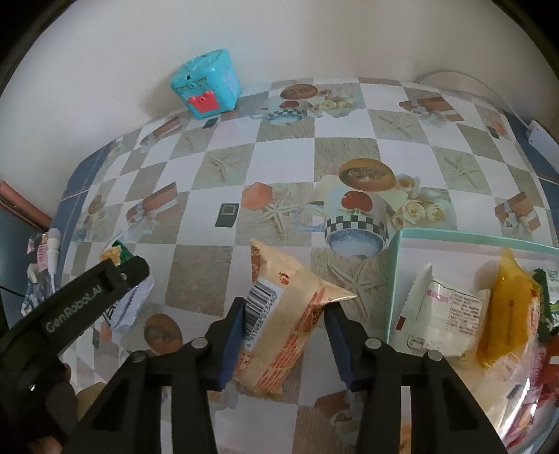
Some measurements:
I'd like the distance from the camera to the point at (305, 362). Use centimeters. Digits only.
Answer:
13.8
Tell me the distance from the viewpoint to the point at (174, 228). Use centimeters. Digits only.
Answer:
20.3
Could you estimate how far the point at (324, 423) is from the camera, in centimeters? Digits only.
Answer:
11.7
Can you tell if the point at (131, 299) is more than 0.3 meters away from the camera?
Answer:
No.
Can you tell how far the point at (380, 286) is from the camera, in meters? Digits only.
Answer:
0.147
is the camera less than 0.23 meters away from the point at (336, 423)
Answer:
Yes.
